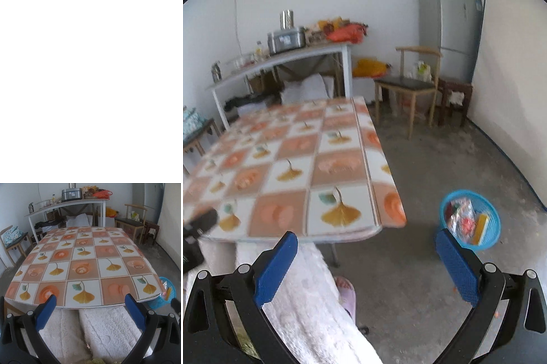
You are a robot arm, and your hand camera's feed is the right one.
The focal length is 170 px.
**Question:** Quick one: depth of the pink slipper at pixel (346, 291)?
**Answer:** Approximately 50.7 centimetres

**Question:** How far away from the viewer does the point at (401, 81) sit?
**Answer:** Approximately 115.4 centimetres

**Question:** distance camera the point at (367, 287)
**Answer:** Approximately 55.1 centimetres

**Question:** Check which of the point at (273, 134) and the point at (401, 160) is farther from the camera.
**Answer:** The point at (401, 160)

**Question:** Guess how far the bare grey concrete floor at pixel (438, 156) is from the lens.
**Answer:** Approximately 110.6 centimetres

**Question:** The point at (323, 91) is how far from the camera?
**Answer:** Approximately 147.0 centimetres

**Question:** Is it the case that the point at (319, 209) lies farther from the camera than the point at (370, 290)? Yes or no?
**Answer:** No

